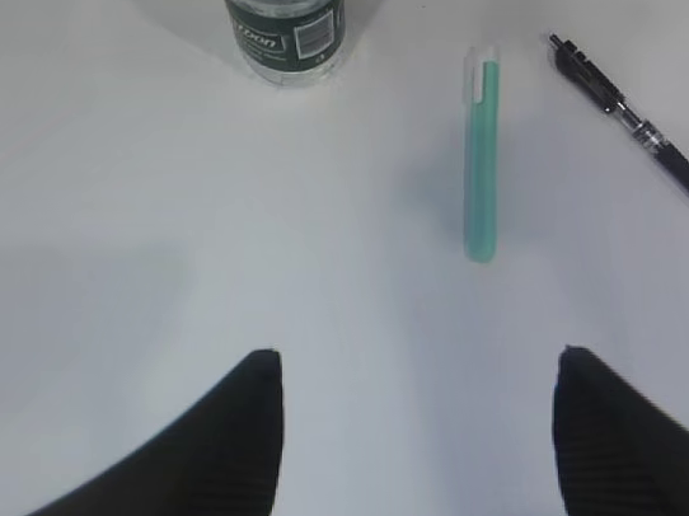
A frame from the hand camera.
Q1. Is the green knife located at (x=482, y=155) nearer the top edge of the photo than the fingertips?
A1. yes

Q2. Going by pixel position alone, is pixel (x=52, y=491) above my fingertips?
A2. no

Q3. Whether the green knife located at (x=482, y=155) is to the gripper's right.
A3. yes

